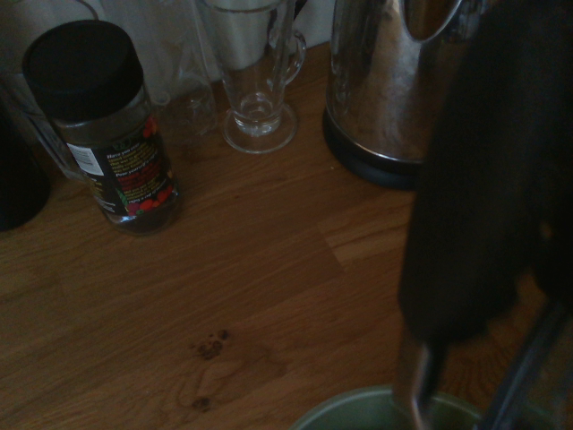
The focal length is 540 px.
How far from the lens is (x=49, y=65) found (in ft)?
1.031

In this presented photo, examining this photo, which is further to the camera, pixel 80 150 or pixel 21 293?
pixel 21 293

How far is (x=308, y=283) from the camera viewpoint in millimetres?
421

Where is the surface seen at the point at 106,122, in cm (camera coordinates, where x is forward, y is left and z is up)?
(32.9, 10.9, 5.3)

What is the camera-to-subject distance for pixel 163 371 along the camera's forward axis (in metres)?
0.384

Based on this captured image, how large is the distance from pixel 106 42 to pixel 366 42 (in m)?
0.169

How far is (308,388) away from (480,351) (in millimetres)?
127

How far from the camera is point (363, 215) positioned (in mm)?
455

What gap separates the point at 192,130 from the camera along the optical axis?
19.14 inches

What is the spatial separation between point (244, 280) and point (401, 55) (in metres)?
0.201

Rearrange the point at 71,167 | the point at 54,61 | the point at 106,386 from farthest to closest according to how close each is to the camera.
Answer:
the point at 71,167 > the point at 106,386 > the point at 54,61

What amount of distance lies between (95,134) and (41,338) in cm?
16.4

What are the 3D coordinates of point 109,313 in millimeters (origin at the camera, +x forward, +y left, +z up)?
(408, 133, -77)

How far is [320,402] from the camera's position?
37.3cm

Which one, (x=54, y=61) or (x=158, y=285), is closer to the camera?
(x=54, y=61)

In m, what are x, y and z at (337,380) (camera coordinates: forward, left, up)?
(0.380, -0.035, -0.119)

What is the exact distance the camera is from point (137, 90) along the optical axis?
33.3 centimetres

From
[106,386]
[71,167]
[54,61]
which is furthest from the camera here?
[71,167]

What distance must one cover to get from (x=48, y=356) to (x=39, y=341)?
14mm

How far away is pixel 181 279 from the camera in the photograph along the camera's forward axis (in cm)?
42.3

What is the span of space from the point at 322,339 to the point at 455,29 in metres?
0.229

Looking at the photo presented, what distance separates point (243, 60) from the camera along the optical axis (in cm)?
41.3
